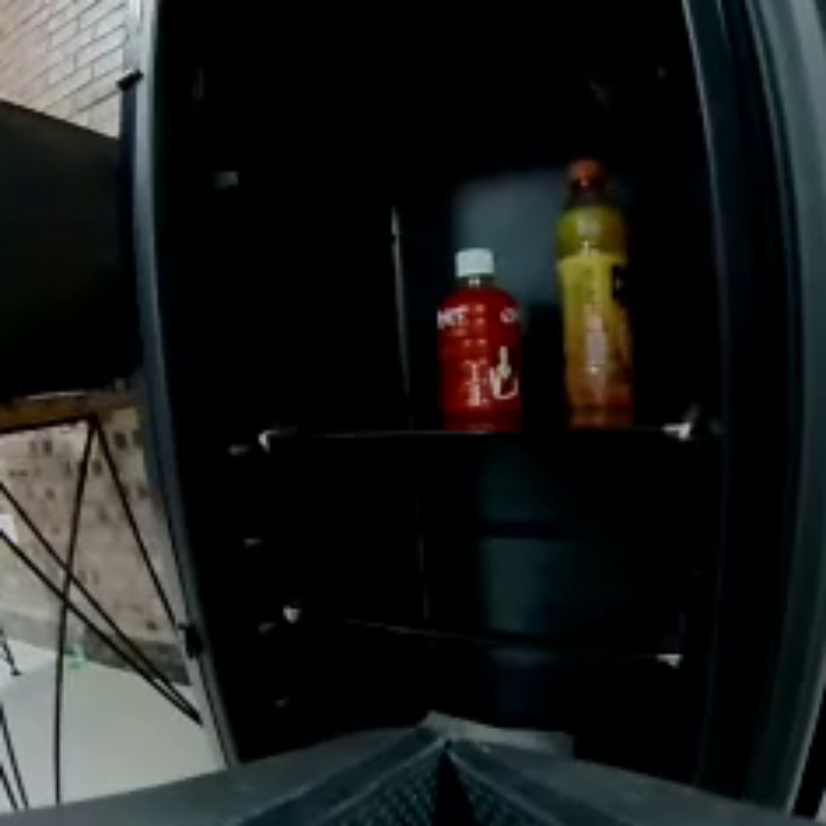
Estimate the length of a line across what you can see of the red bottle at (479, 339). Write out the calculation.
Actual size ≈ 15.2 cm
Opposite edges: (479, 250), (479, 432)
Size in pixels = 432 − 250 = 182 px
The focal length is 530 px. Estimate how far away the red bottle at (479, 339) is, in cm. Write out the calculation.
Depth = focal length × actual size ÷ size in pixels = 530 × 15.2 ÷ 182 = 44.3 cm
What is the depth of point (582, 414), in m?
0.426
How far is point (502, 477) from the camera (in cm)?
57.6
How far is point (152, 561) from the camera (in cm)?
123.5
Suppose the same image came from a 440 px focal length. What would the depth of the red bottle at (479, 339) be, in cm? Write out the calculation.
Depth = focal length × actual size ÷ size in pixels = 440 × 15.2 ÷ 182 = 36.7 cm
